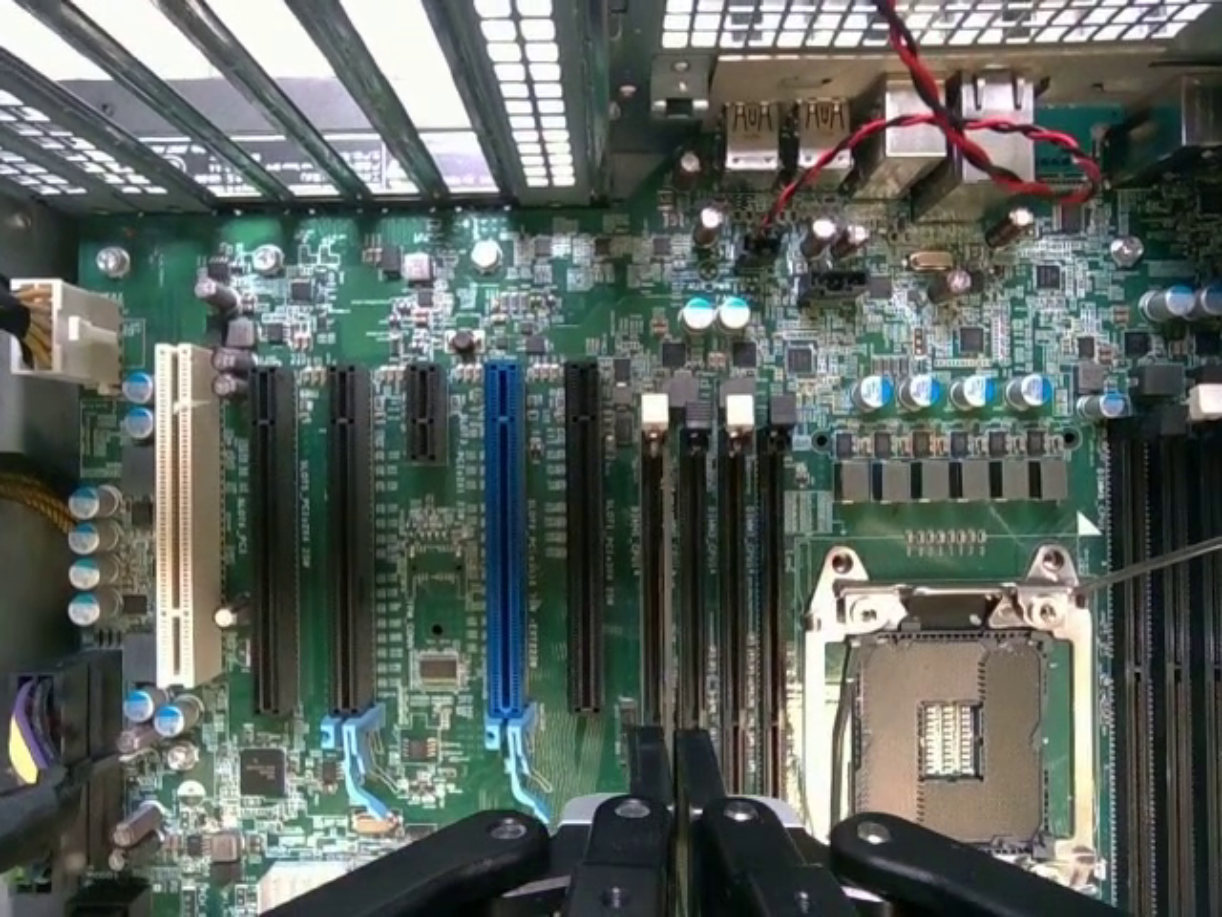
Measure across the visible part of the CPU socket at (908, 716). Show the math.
Physical span ≈ 7.8 cm
Edges: (802, 716), (1093, 716)
Span in pixels = 1093 − 802 = 291 px
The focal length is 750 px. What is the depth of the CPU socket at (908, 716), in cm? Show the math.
Distance = focal length × physical span ÷ span in pixels = 750 × 7.8 ÷ 291 = 20.1 cm
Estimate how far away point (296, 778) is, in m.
0.200
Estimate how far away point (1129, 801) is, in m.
0.198
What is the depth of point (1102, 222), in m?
0.201
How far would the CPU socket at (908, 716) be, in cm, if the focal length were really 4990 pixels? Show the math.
Distance = focal length × physical span ÷ span in pixels = 4990 × 7.8 ÷ 291 = 133.8 cm
